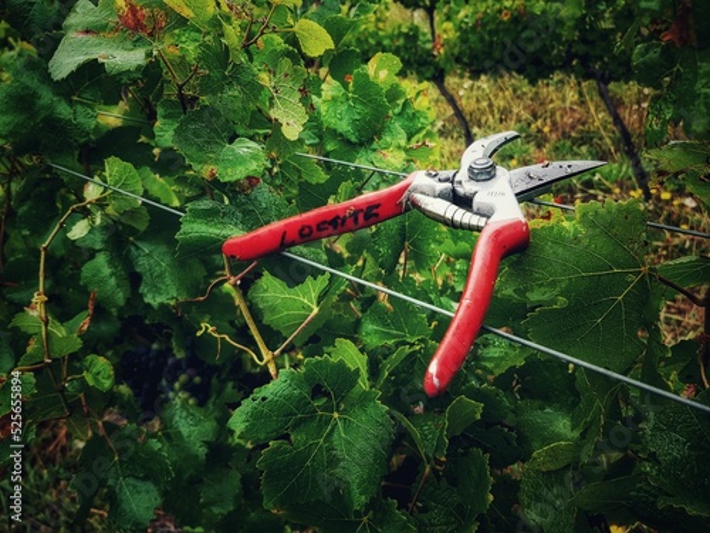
Please report the distance between the lens and the red handle at <320, 223>.
[a] 0.53 metres [b] 0.31 metres
[a]
How far is the metal blade at <545, 176> located from the pruning shears at <446, 205>?
[a] 0.06 metres [b] 0.04 metres [c] 0.09 metres
[a]
quick check: the vine stem at <43, 276> or the green leaf at <588, 284> closer to cam?
[a] the vine stem [b] the green leaf
[b]
Can you tell how far the metal blade at <545, 176> is from the camera?
[a] 0.25 metres [b] 0.53 metres
[b]
Which has the larger distance to the camera, pixel <418, 360> or pixel <682, 420>?
[a] pixel <682, 420> [b] pixel <418, 360>
[b]
Which one is more in the foreground, pixel <154, 365> or pixel <121, 58>?
[a] pixel <121, 58> [b] pixel <154, 365>
[a]
